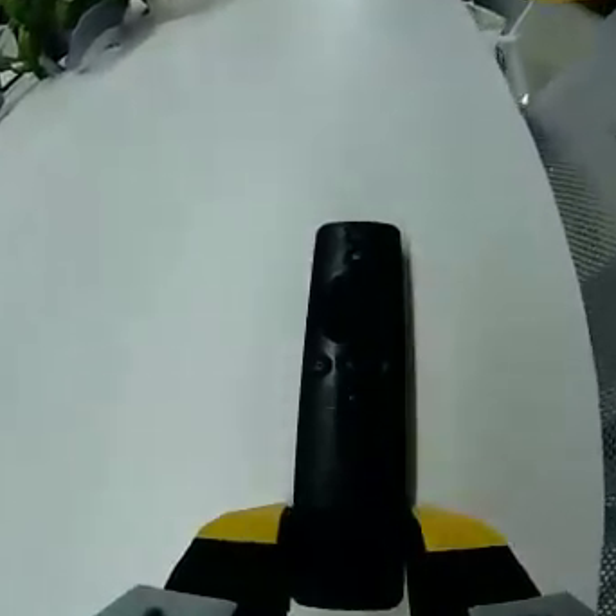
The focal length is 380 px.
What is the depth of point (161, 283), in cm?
16.9
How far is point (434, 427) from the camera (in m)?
0.14
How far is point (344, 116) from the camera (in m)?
0.22
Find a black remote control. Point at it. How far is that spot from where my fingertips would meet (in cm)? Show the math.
Where the fingertips would meet: pixel (349, 469), depth ≈ 12.4 cm
Black remote control: pixel (348, 517), depth ≈ 10.7 cm
Ahead = object depth − fingertip depth = 10.7 − 12.4 = -1.7 cm
Right of the fingertips ≈ 0.0 cm
Down from the fingertips ≈ 0.9 cm
Straight-line distance = √(ahead² + right² + down²) = √((-1.7)² + 0.0² + 0.9²) = 1.9 cm
